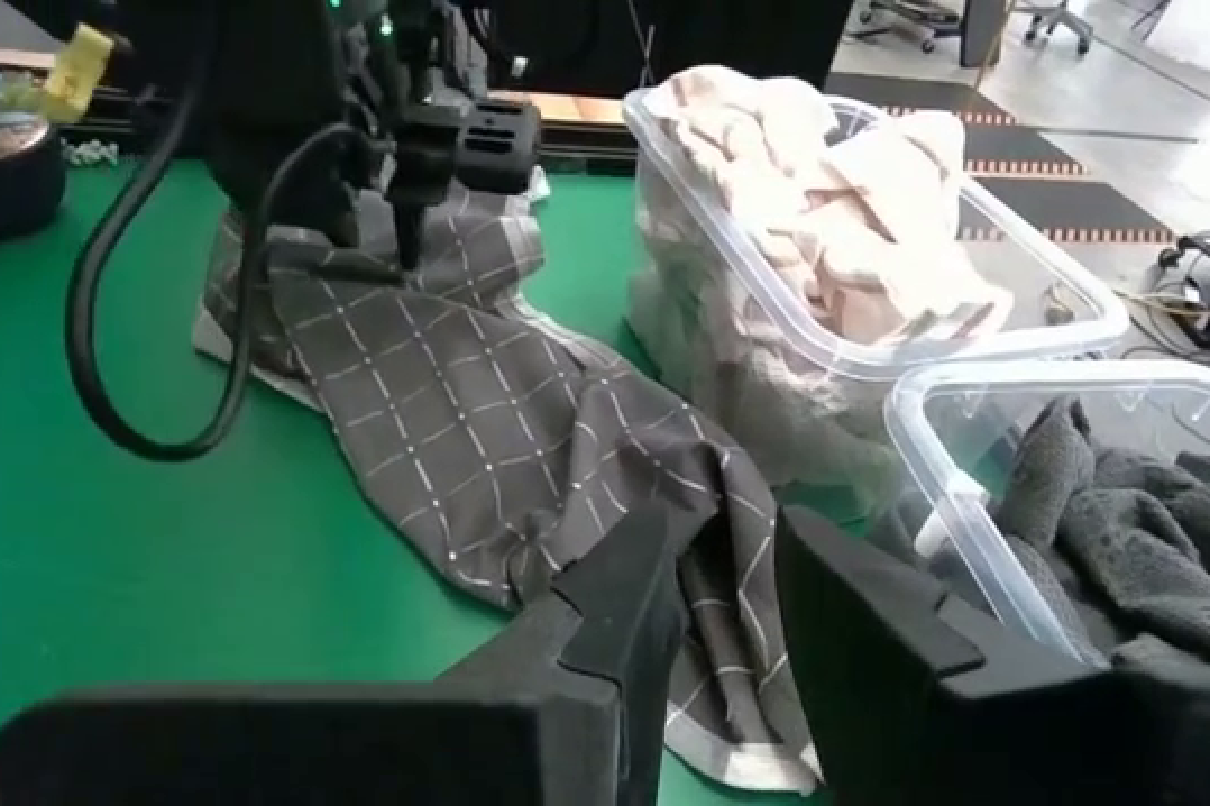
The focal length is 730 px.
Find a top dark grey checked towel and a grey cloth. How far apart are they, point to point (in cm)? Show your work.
Top dark grey checked towel: at (510, 436), depth ≈ 38.2 cm
Grey cloth: at (1204, 539), depth ≈ 25.8 cm
Offset across the image ≈ 27.4 cm
Depth offset = 38.2 - 25.8 = 12.4 cm
Distance = √(offset across the image² + depth offset²) = √(27.4² + 12.4²) = 30.1 cm
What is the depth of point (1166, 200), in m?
3.193
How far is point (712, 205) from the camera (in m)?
0.362
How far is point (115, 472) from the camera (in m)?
0.347
